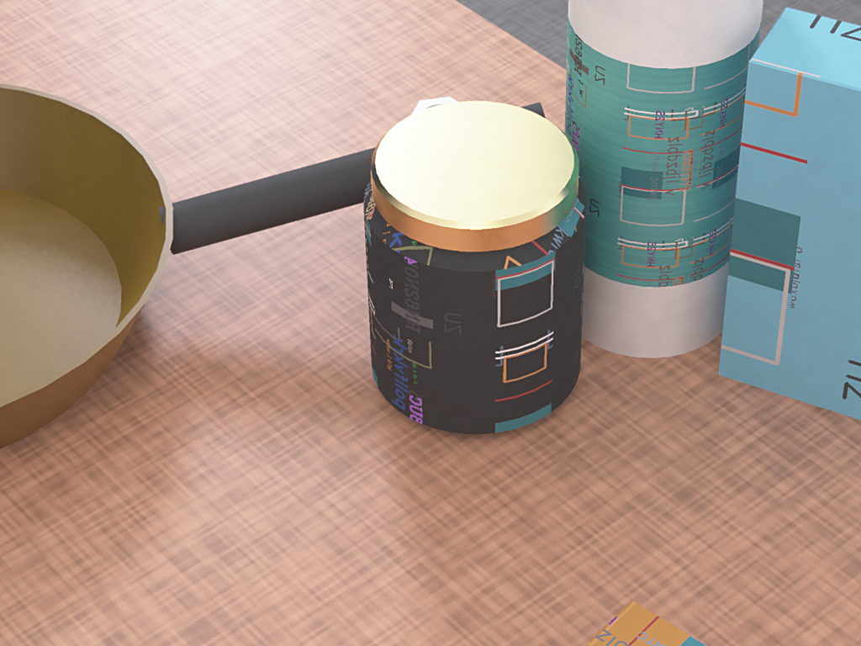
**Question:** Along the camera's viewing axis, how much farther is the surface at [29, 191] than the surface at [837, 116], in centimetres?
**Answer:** 20.5 cm

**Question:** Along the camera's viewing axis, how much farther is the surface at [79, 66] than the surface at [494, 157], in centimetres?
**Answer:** 25.0 cm

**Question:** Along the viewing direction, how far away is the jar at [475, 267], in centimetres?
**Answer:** 82.1 cm

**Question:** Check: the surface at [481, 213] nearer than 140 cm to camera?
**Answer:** Yes

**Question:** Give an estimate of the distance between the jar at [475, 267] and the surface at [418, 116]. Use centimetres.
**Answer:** 7.8 cm

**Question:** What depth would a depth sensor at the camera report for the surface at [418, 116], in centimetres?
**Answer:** 86.3 cm

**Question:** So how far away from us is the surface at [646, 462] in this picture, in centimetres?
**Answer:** 87.3 cm

